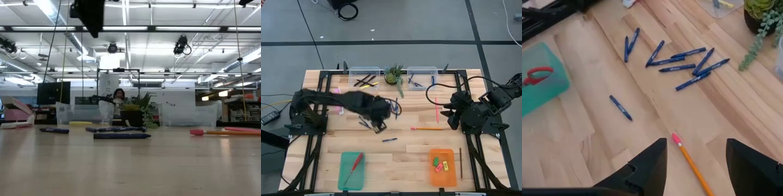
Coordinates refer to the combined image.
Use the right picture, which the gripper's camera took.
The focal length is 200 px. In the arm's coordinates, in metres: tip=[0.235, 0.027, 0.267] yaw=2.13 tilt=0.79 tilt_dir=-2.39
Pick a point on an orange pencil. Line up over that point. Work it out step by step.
Orange pencil: pixel (697, 172)
Spot straight below the gripper: (715, 183)
Offset right in the image ≈ -0.032 m
Offset up in the image ≈ 0.020 m
Image right, in the arm's axes = (cos(yaw), sin(yaw)) = (cos(2.13), sin(2.13)) = (-0.531, 0.848)
Image up, in the arm's axes = (-sin(yaw), cos(yaw)) = (-0.848, -0.531)
Move = offset right × image right + offset up × image up = -0.032 × (-0.531, 0.848) + 0.020 × (-0.848, -0.531) = (0.000, -0.038) m
Goal = tip + move = (0.235, 0.027) + (0.000, -0.038) = (0.235, -0.011) m
Length of the move = √(0.000² + (-0.038)²) = 0.038 m
Already lined up (within 0.02 m)? 0.038 ≥ 0.02, so no
